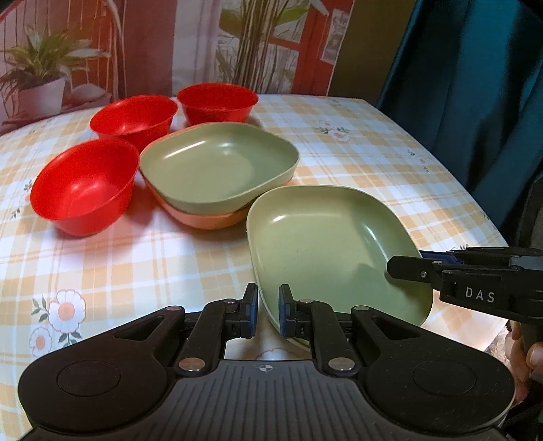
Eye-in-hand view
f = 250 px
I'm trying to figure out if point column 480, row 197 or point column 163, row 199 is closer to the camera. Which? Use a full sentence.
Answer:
Between point column 480, row 197 and point column 163, row 199, the one that comes first in depth is point column 163, row 199.
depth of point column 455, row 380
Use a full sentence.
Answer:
Point column 455, row 380 lies at roughly 4.2 centimeters from the camera.
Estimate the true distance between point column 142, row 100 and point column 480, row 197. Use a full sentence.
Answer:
A string stretched from point column 142, row 100 to point column 480, row 197 would measure 63.3 centimeters.
